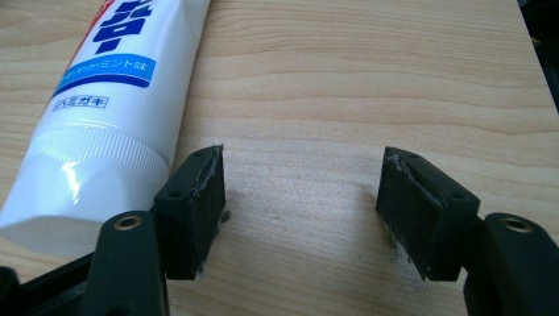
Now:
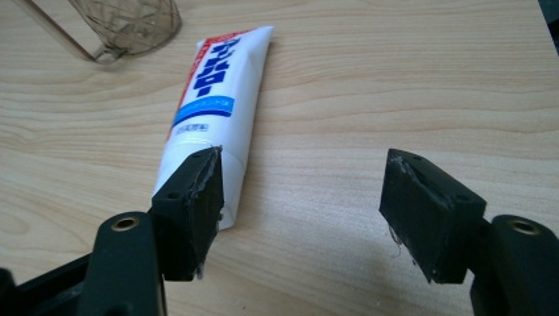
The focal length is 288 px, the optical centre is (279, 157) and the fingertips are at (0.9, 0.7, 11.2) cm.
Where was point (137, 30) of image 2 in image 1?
out of view
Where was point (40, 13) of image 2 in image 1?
out of view
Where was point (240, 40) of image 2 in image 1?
out of view
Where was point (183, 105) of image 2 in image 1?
[74, 65]
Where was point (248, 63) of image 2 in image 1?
[181, 14]
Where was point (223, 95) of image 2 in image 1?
[138, 54]
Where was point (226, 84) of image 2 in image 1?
[144, 38]
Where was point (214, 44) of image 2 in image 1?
out of view
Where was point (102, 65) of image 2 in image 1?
out of view
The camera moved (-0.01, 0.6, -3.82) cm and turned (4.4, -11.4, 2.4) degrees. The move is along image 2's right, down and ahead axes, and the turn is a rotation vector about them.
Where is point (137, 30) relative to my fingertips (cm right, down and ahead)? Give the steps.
Same point in image 1: out of view, so can't triangulate
Estimated depth ≈ 23.4 cm
Right of the camera = (x - centre x) * depth / focal length = (137 - 279) * 23.4 / 288 = -11.5 cm
Down from the camera = (y - centre y) * depth / focal length = (30 - 157) * 23.4 / 288 = -10.3 cm
Offset = (right, down, depth) - fingertips = (-11.5, -10.3, 23.4) - (0.9, 0.7, 11.2) = (-12.4, -11.0, 12.2) cm
Between the fingers? no
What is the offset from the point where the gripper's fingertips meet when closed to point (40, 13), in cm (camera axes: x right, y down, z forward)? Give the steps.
Same point in image 1: out of view, so can't triangulate
Estimated depth ≈ 19.0 cm
Right of the camera ≈ -15.9 cm
Down from the camera ≈ -9.6 cm
Offset = (right, down, depth) - fingertips = (-15.9, -9.6, 19.0) - (0.9, 0.7, 11.2) = (-16.8, -10.3, 7.8) cm
Between the fingers? no
